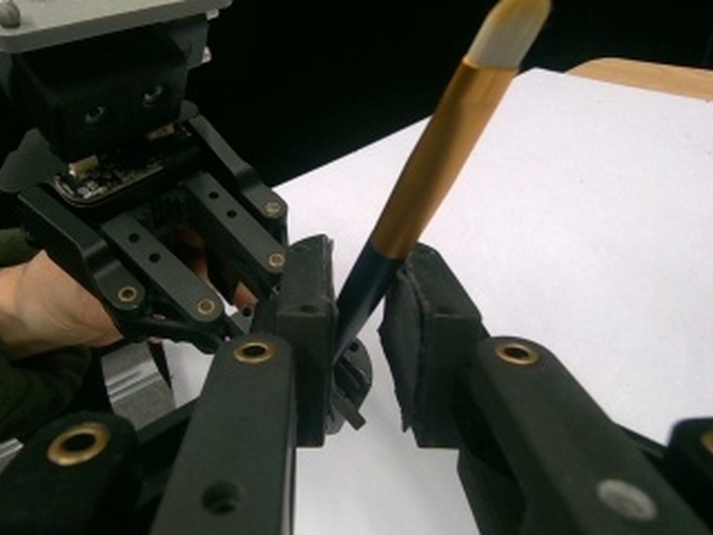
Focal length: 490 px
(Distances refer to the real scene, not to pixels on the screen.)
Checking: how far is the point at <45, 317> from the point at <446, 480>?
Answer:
Roughly 195 mm.
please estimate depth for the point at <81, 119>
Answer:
It's 129 mm away.
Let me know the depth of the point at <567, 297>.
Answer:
I'd say 299 mm.
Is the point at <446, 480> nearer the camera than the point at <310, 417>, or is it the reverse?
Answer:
The nearer one is the point at <310, 417>.
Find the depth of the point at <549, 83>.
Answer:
541 mm or so.
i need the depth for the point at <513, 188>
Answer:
I'd estimate 404 mm.
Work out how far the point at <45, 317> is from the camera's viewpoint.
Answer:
It's 200 mm away.
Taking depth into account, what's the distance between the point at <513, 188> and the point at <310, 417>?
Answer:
About 364 mm apart.
